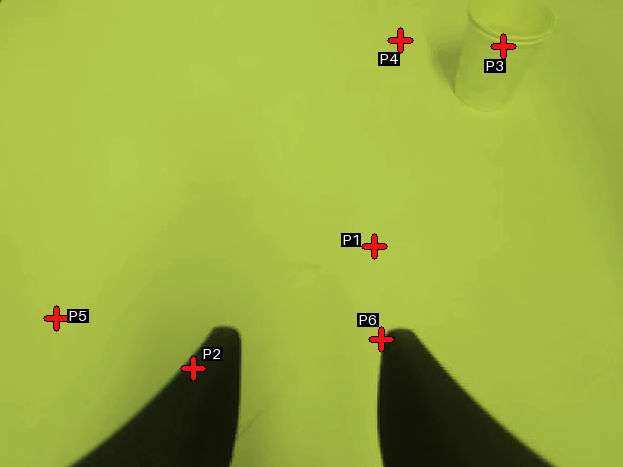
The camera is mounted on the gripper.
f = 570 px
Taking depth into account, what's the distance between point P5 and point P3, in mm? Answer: 387mm
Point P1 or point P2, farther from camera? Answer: Point P1
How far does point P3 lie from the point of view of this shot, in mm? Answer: 457mm
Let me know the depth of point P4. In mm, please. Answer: 578mm
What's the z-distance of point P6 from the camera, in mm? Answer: 375mm
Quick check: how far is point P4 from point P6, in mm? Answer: 337mm
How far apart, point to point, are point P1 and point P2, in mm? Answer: 327mm
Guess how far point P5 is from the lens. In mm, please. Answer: 369mm
